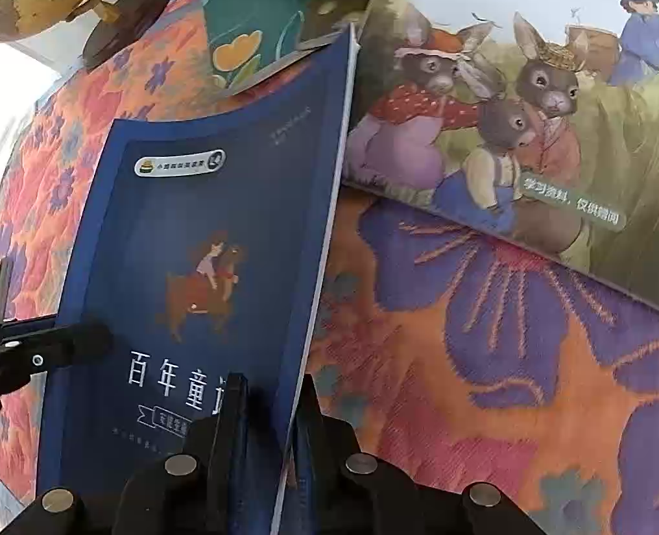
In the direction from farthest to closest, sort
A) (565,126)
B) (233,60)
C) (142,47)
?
(142,47), (233,60), (565,126)

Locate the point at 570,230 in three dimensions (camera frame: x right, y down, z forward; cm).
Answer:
(7.5, -1.2, 10.8)

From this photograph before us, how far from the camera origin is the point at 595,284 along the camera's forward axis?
4.14 inches

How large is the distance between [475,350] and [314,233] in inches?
2.46

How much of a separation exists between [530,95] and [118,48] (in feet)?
1.197

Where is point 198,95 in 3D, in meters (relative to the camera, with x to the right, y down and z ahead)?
(-0.075, -0.104, 0.215)

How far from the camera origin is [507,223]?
0.118 metres

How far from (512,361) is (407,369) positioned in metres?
0.035

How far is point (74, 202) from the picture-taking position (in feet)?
0.846

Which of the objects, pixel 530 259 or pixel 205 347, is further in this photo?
pixel 205 347

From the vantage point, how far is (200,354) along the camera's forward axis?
6.11 inches

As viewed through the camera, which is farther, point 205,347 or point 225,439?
point 205,347

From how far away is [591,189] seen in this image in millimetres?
104

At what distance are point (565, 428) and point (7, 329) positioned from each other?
0.244 m

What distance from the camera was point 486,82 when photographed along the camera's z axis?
0.396 ft

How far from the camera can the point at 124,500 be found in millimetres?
59

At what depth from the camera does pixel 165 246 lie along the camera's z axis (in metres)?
0.180

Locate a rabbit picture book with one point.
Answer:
[571,40]
